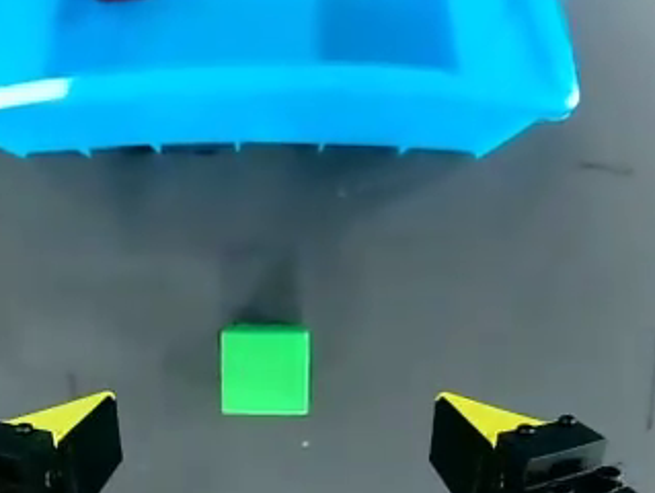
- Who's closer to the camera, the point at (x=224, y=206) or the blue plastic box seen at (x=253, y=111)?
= blue plastic box seen at (x=253, y=111)
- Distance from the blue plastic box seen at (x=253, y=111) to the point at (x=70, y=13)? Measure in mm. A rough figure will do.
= 135
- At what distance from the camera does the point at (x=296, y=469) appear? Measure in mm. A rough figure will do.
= 165
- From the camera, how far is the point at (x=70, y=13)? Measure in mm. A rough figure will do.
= 172
